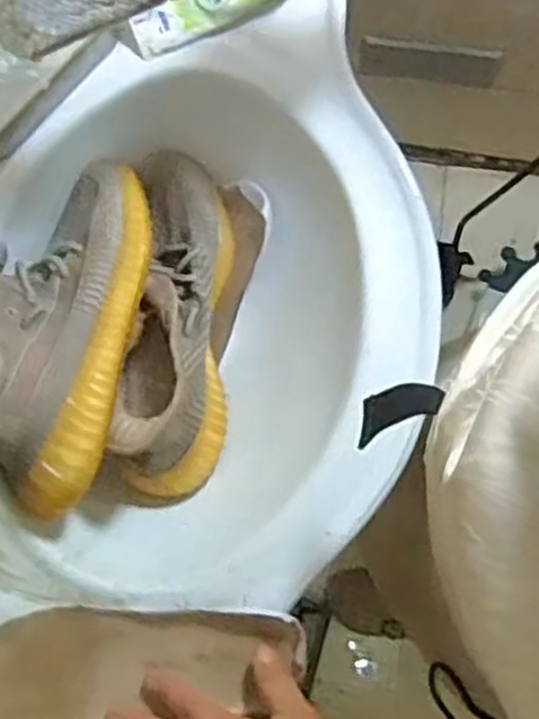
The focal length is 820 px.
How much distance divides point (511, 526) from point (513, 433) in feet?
0.112

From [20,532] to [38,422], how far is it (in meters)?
0.084

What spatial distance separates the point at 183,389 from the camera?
1.906ft

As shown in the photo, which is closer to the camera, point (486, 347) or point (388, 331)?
point (486, 347)

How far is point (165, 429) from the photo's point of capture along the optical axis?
576 millimetres

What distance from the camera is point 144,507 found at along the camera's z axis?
2.052ft

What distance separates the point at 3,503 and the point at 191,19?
14.49 inches

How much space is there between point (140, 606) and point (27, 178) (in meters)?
0.319

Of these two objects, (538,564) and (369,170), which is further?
(369,170)

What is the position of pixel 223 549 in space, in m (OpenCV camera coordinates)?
(-0.030, 0.128, 0.565)

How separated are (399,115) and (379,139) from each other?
0.660m

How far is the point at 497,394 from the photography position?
31.0cm

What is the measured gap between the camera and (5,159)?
60.2 centimetres

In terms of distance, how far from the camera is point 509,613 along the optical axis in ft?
0.972

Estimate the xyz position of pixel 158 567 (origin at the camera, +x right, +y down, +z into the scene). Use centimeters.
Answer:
(-7.4, 13.9, 56.0)

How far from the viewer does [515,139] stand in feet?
3.977

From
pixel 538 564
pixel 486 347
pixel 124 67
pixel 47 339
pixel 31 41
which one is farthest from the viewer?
pixel 124 67

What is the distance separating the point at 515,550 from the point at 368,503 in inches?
9.99

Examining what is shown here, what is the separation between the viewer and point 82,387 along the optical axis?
1.793ft

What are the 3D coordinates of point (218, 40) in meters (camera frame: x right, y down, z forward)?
(-0.038, -0.237, 0.591)

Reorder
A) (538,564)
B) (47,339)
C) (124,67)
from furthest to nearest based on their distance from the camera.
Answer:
1. (124,67)
2. (47,339)
3. (538,564)

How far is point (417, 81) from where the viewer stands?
42.80 inches

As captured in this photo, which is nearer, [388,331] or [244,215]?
[388,331]
